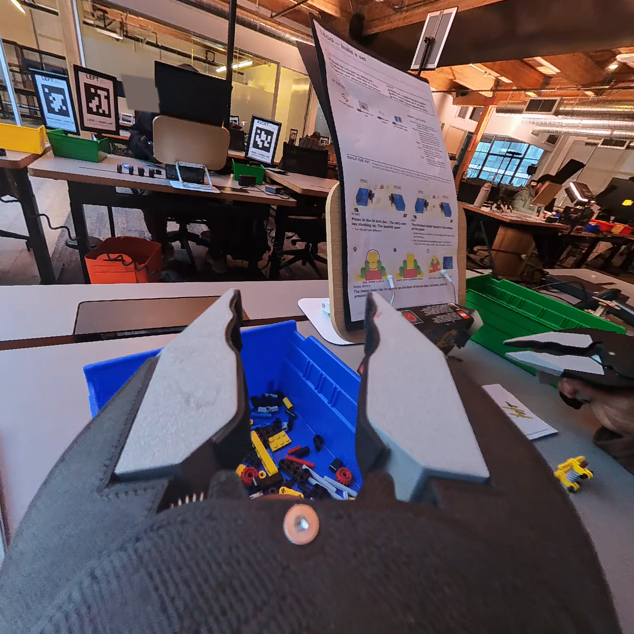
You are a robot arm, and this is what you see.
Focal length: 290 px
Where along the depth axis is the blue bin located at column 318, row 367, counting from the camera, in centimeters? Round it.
approx. 33 centimeters
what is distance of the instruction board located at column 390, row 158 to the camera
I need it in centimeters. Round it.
approx. 47 centimeters
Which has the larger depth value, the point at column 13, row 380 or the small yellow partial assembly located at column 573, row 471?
the small yellow partial assembly located at column 573, row 471
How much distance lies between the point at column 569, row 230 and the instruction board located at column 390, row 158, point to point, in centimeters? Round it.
approx. 432 centimeters
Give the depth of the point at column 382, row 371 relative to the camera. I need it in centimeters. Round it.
approx. 9 centimeters
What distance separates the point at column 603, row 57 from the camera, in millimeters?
approx. 5008 millimeters
